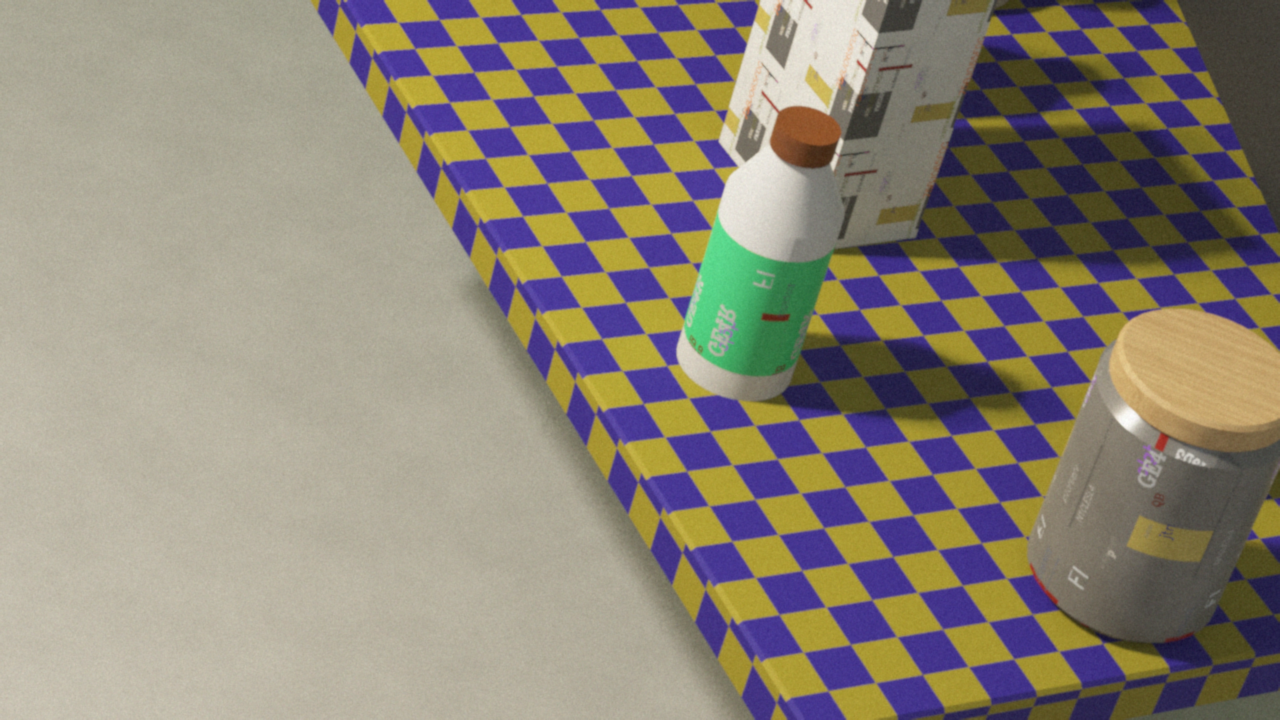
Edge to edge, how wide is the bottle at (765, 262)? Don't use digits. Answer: Five centimetres
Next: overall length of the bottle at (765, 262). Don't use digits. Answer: Fourteen centimetres
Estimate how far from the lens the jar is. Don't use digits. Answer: One hundred forty-five centimetres
